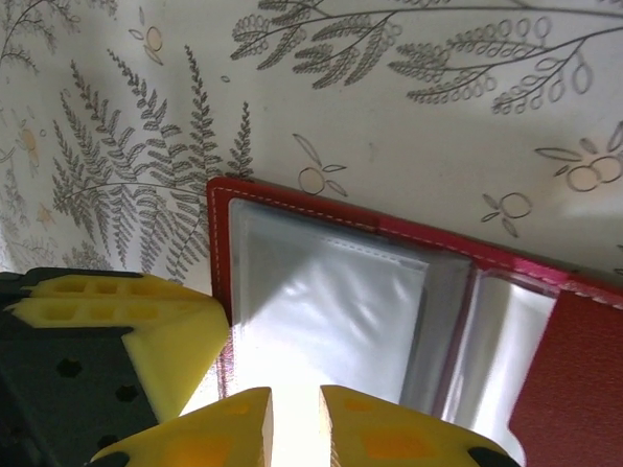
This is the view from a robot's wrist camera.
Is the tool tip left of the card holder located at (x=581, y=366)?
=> Yes
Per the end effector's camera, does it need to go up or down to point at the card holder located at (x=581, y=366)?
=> Up
